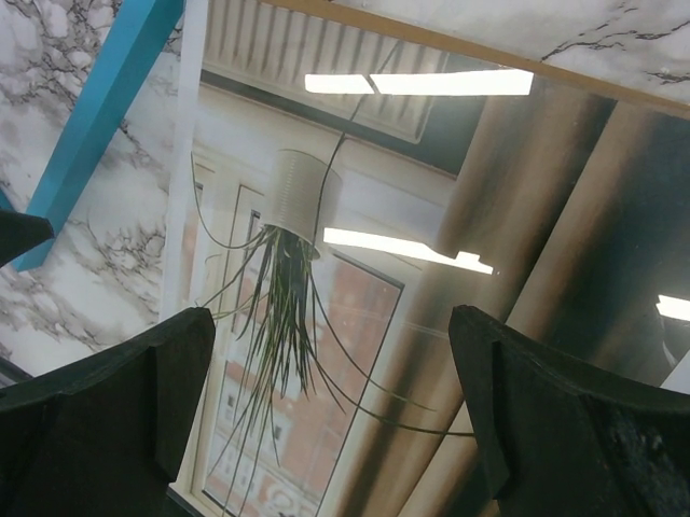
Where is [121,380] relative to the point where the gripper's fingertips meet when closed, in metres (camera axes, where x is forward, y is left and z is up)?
(-0.060, 0.042, -0.006)

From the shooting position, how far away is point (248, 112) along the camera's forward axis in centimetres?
23.2

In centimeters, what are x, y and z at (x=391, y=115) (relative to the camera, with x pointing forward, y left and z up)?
(19.4, -2.0, 6.7)

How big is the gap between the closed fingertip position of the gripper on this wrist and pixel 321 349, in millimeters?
109

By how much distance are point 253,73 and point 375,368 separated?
17.4 cm

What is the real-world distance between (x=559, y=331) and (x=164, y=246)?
258 mm

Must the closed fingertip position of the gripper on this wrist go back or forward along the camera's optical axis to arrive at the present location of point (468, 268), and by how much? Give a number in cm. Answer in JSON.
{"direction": "forward", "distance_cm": 4.7}

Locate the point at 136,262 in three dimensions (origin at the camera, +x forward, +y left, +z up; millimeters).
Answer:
(325, 163, -1)

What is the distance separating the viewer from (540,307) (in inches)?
7.29

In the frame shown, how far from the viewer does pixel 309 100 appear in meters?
0.21

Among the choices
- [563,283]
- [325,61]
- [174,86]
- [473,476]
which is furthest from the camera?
[174,86]

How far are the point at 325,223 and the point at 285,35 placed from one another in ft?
0.32

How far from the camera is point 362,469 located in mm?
264

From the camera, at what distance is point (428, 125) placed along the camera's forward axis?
0.615ft

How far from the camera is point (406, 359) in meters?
0.23

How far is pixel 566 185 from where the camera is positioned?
6.61 inches

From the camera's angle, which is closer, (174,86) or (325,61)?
(325,61)

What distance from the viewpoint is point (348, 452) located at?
0.872 feet

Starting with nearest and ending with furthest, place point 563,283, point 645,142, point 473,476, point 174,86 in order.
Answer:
point 645,142, point 563,283, point 473,476, point 174,86

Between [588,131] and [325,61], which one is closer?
[588,131]

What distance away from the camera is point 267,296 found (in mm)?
262

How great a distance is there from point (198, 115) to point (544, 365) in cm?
23.3

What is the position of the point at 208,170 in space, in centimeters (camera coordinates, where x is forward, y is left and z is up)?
(25.7, 8.5, 5.5)

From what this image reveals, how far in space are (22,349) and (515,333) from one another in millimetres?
554

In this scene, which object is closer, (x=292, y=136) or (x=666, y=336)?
(x=666, y=336)

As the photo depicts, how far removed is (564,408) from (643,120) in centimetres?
13.0

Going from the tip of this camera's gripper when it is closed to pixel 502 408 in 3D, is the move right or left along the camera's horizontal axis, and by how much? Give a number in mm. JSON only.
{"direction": "right", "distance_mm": 44}
